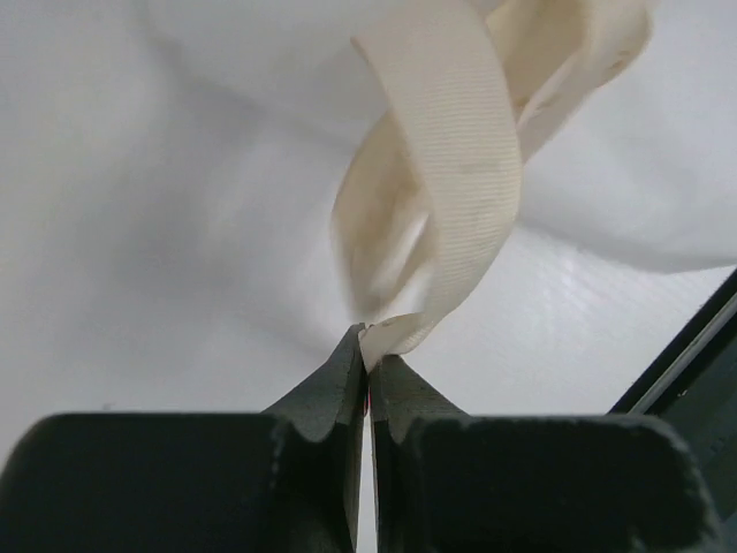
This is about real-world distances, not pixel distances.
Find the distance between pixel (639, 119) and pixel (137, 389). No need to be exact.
12 inches
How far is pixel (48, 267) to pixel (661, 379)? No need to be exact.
15 inches
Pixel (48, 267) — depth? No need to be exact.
8 inches
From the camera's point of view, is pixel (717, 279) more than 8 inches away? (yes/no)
yes
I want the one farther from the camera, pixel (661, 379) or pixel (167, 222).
pixel (661, 379)
